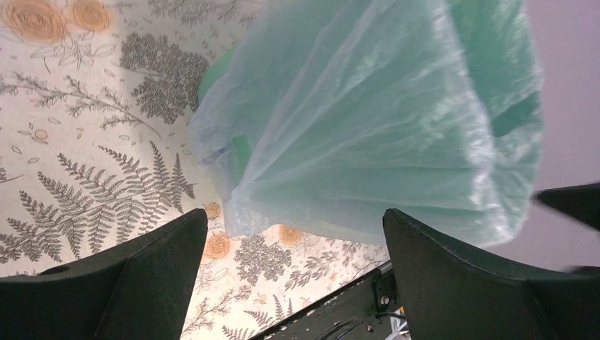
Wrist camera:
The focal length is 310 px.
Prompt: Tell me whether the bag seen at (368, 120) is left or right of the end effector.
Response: Right

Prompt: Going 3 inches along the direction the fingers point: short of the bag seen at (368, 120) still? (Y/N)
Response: N

